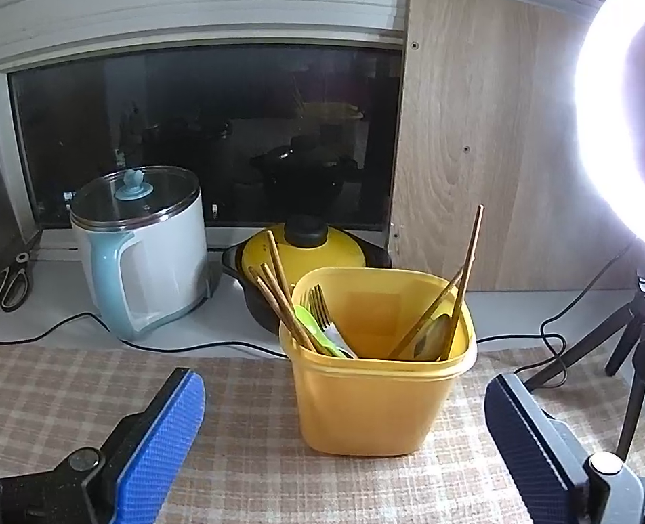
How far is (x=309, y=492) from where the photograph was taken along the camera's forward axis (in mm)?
319

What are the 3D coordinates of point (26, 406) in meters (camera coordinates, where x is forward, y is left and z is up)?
(0.352, 0.325, -0.156)

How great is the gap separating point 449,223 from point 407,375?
12.24 inches

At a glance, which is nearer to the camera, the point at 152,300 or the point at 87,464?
the point at 87,464

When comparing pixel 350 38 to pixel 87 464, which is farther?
pixel 350 38

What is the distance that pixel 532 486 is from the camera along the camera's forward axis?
0.075 meters

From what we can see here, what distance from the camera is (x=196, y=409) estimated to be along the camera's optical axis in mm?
102

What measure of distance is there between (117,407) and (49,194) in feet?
1.422

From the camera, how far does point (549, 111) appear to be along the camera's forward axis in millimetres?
463

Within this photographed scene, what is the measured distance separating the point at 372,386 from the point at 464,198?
325 mm

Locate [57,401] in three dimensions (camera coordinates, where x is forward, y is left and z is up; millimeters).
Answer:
(367, 288, -149)

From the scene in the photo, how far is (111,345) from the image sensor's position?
447mm

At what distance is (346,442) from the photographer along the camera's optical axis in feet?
1.102

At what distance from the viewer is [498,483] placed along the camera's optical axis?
322 mm

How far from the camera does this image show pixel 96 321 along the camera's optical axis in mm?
480

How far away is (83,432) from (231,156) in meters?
0.422

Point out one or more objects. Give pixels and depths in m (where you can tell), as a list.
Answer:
- yellow-lidded casserole (301, 250): 0.455 m
- electric pot (142, 250): 0.420 m
- dark window (202, 135)

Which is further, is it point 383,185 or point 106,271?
point 383,185
